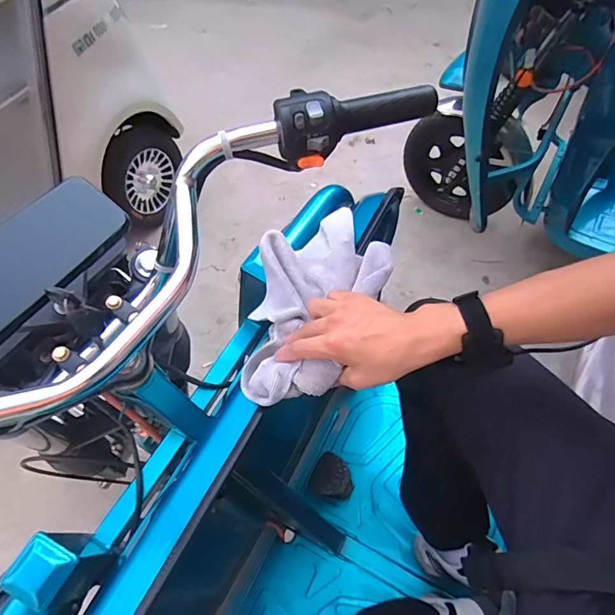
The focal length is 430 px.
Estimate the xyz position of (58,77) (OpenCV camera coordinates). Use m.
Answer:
(-0.864, -0.795, 1.499)

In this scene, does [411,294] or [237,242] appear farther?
[237,242]

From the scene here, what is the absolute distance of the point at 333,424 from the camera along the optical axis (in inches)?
40.22

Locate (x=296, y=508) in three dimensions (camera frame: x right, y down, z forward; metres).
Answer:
(-0.020, 0.382, 0.819)

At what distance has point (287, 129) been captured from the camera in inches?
16.69

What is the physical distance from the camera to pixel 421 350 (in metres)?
0.402

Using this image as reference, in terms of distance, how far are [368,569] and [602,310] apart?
2.475ft

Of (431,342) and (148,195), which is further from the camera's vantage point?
(148,195)

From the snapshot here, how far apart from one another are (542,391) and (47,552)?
21.88 inches

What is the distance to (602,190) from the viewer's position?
4.816ft

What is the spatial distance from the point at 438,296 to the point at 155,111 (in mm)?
1322

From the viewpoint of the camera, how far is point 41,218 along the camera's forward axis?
1.684 feet

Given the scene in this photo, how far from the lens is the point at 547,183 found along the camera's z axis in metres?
1.557

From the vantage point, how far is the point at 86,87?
1.596 metres

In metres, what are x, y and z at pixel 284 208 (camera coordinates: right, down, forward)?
(-0.103, -0.439, 1.918)

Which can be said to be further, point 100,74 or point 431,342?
point 100,74

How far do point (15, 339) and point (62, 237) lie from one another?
5.23 inches

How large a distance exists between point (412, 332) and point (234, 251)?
5.014 ft

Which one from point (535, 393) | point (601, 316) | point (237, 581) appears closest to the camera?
point (601, 316)

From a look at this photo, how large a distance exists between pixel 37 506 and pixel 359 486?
1021 millimetres

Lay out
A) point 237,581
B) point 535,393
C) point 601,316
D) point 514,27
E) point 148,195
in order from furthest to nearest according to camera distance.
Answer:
1. point 148,195
2. point 514,27
3. point 237,581
4. point 535,393
5. point 601,316

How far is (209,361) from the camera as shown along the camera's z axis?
1527mm

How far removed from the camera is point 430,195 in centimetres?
182.0
